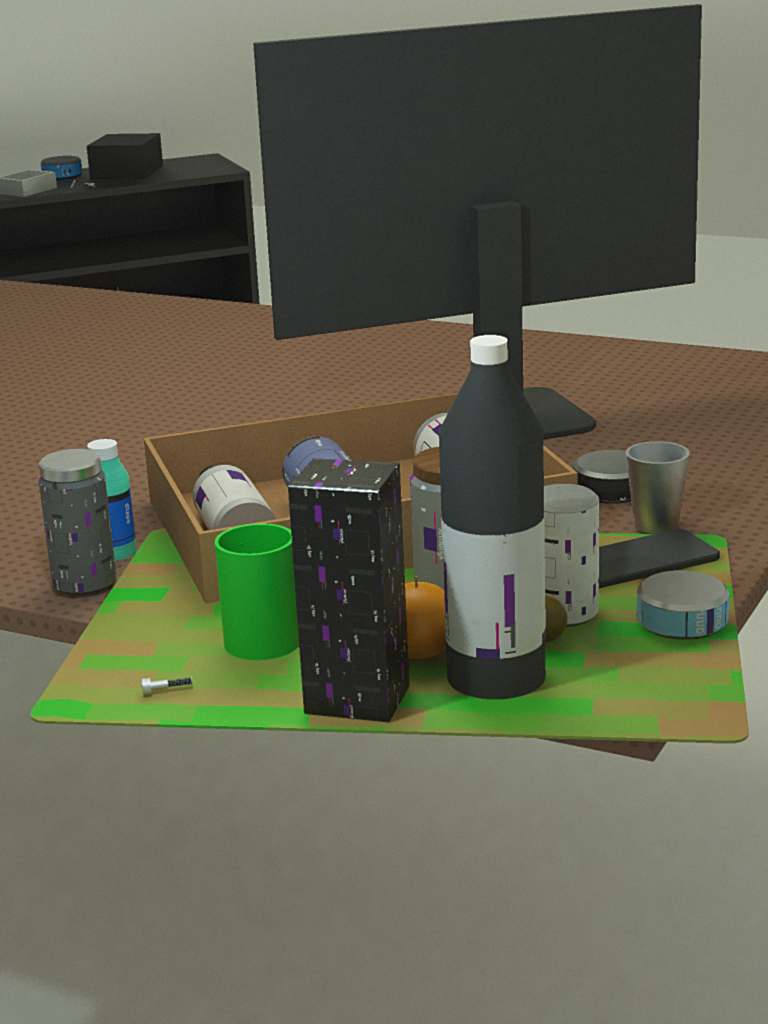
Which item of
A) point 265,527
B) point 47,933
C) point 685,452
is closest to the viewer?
point 265,527

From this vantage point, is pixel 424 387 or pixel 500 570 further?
pixel 424 387

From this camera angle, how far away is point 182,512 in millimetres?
1751

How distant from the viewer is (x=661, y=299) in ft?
17.715

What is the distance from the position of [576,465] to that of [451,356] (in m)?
0.553

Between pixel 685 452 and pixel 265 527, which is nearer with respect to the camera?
pixel 265 527

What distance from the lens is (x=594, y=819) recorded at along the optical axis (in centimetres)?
267.0

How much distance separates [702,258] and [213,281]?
2490 mm

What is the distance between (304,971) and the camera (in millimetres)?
2352

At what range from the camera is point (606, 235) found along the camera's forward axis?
212.1cm

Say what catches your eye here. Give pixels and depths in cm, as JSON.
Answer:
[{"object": "cup", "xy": [657, 484], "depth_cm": 178.2}, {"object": "mug", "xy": [257, 591], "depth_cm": 155.6}]

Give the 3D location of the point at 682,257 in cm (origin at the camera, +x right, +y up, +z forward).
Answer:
(37.6, 32.1, 216.5)

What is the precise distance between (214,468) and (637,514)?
456 mm

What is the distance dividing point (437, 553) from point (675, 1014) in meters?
0.913

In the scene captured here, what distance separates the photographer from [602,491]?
1.894 meters

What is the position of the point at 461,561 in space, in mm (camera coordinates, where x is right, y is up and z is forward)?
(66, -42, 1454)

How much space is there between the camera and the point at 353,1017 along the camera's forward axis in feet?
7.409

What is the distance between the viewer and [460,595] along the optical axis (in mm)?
1468
